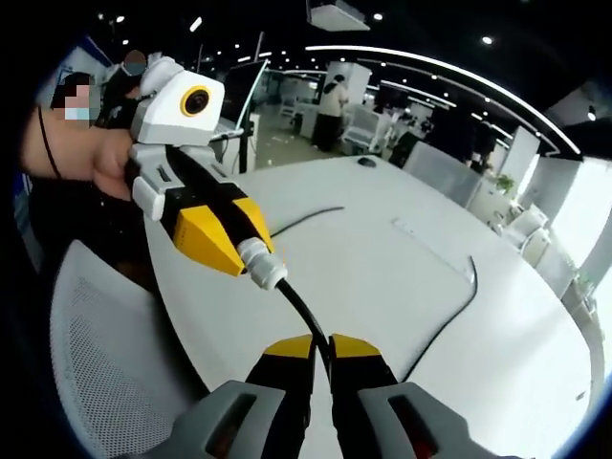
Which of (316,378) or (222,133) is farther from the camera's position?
(222,133)

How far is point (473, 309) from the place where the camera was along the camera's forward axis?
35.8cm

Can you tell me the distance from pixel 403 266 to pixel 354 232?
0.472 ft

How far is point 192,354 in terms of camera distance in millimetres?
208

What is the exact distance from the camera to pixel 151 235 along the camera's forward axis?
1.129ft

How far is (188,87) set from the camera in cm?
10.0

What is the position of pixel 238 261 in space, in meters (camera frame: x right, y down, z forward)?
(-0.044, 0.014, 0.110)

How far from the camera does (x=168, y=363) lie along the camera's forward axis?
18.8cm

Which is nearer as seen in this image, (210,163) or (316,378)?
(210,163)

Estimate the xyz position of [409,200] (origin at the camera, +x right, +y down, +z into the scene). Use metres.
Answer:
(0.375, -0.149, 0.735)

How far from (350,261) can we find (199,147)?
34.2 cm

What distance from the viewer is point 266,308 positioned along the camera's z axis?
29.6 cm

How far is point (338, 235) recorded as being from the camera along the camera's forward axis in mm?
471

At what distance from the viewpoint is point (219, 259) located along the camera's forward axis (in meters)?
0.108

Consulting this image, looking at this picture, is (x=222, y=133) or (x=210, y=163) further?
(x=222, y=133)

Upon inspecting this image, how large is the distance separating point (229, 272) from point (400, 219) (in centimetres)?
58.4

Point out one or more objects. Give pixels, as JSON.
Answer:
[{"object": "cable gland", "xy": [262, 265]}]

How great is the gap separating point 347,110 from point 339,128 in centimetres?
38.2
